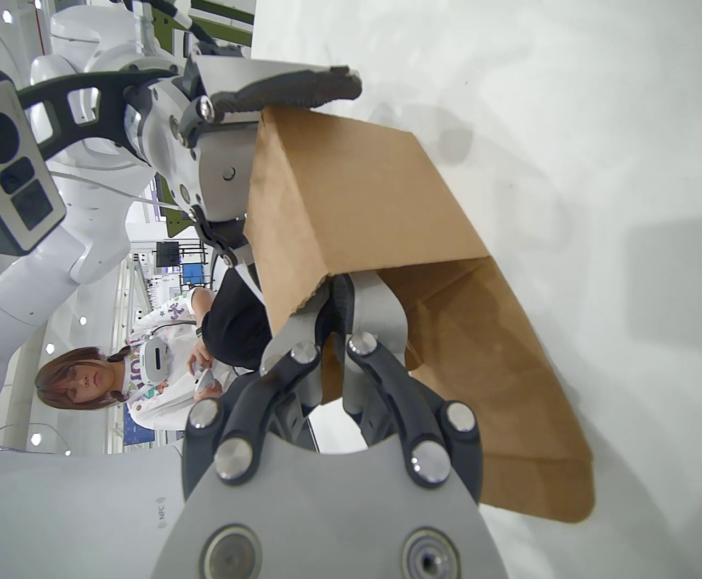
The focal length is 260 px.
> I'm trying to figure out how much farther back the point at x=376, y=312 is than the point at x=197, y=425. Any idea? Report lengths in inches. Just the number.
1.1
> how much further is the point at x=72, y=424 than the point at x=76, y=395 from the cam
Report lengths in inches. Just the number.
98.5
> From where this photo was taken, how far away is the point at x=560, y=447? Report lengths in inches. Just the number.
3.5
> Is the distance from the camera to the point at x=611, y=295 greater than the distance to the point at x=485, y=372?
no
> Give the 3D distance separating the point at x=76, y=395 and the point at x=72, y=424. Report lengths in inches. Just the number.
167.3
